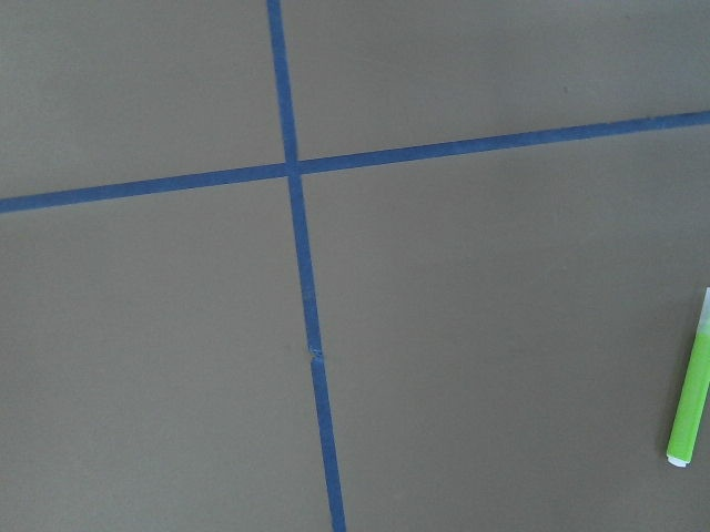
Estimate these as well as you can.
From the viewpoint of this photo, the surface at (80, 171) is 14.5 inches away.
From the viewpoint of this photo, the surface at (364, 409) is 14.9 inches away.
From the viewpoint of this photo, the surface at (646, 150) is 15.2 inches away.
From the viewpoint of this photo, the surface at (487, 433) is 15.1 inches away.
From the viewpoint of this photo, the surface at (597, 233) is 15.1 inches away.
